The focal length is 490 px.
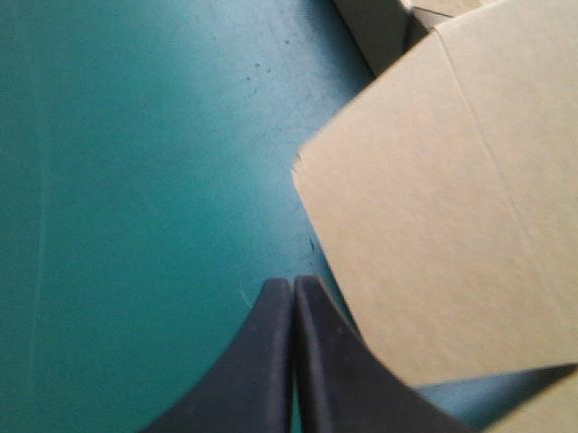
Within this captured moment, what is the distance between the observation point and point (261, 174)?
34.1 centimetres

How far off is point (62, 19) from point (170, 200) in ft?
0.609

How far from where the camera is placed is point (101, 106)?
1.204 ft

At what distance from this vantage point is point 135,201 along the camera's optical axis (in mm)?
344

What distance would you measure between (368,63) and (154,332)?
0.237 m

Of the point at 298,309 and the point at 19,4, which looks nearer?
the point at 298,309

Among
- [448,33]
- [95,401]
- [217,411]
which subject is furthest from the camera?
[95,401]

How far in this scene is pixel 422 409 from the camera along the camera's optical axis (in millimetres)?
68

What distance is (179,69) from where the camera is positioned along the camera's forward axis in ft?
1.214

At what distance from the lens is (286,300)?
0.339 ft

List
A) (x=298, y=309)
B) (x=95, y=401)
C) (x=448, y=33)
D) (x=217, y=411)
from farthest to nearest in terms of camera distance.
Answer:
(x=95, y=401) > (x=448, y=33) > (x=298, y=309) > (x=217, y=411)

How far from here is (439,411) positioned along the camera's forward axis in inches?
2.68

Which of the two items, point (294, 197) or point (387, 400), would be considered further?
point (294, 197)

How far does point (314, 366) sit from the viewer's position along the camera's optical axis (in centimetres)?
8.1

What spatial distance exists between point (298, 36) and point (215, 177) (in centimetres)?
12.7

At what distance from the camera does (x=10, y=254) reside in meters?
0.341

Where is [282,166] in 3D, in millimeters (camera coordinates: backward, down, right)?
(-340, -35, -5)

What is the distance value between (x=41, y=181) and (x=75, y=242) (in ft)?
0.183

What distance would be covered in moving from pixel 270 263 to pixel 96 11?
252 millimetres

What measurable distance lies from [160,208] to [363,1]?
19.5 cm

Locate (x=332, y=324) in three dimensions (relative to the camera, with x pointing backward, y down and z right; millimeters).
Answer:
(-94, 20, 8)

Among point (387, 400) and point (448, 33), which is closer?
point (387, 400)

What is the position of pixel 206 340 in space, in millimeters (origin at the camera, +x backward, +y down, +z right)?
(-313, 77, -51)
